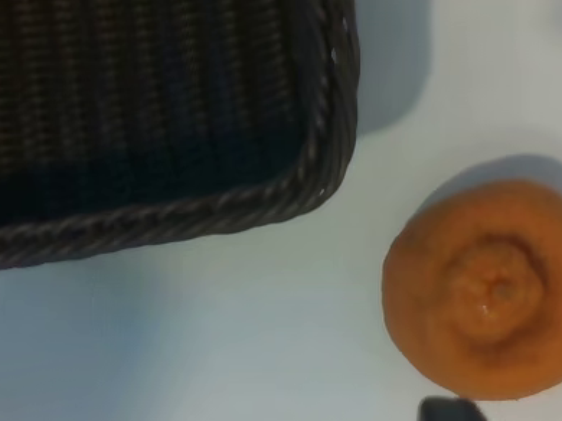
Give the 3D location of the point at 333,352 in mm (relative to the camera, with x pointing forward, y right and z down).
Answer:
(369, 26, 71)

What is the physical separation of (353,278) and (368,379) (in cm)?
5.0

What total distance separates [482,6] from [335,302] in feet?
0.534

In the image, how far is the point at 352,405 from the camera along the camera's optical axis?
0.364 m

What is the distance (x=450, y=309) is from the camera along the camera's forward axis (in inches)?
12.17

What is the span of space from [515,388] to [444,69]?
0.156m

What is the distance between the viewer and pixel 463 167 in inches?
14.28

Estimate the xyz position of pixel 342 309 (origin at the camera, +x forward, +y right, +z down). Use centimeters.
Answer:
(37.0, 3.1, 5.0)

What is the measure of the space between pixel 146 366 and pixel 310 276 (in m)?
0.101

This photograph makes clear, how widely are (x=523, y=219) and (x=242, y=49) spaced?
15.2cm

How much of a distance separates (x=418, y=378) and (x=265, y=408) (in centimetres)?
7.8

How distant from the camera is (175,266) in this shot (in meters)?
0.395

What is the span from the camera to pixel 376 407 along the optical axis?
1.184 ft

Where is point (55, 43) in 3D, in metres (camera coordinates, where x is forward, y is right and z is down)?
(0.375, -0.113, -0.084)

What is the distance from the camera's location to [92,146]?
1.210 feet

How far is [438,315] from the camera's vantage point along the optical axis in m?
0.314

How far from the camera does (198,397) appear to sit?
1.258 feet

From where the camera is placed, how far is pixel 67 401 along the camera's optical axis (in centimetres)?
40.1
